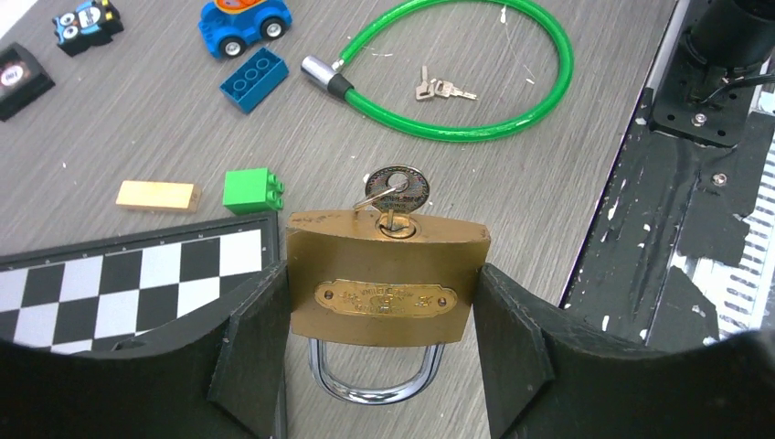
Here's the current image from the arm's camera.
the brass padlock breadth: 76 mm
closer to camera (the silver key at pixel (445, 89) vs the brass padlock): The brass padlock
3D distance between the brass padlock at pixel (386, 264) and the silver key at pixel (445, 89): 297 mm
